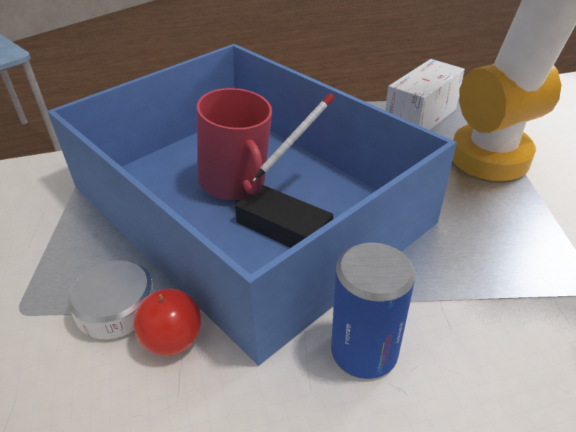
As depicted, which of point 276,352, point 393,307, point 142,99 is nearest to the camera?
point 393,307

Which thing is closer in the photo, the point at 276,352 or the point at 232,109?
the point at 276,352

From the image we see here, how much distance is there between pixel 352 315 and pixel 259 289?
8.1 centimetres

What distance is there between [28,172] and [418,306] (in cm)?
58.5

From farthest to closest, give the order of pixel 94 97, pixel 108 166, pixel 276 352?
pixel 94 97 > pixel 108 166 > pixel 276 352

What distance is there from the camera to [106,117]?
27.11 inches

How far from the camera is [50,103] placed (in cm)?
265.3

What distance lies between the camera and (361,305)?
407 millimetres

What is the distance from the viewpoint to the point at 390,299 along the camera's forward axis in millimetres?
399

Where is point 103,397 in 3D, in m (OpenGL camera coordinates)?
(-0.172, -0.168, -0.468)

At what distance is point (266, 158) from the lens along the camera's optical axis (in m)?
0.65

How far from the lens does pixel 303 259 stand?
45.1 centimetres

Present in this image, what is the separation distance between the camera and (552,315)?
1.734ft

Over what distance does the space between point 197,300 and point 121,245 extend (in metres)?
0.15

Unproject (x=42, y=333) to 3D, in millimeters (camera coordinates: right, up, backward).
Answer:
(-256, -123, -524)

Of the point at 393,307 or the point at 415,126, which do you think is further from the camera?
the point at 415,126

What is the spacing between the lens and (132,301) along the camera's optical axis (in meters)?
0.51

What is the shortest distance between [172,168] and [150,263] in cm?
19.0

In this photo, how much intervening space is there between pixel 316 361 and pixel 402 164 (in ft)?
0.90

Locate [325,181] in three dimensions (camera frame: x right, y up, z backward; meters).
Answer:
(0.052, 0.048, -0.705)

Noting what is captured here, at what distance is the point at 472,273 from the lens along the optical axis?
0.57m

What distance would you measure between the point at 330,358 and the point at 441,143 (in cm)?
26.9

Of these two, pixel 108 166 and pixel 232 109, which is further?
pixel 232 109
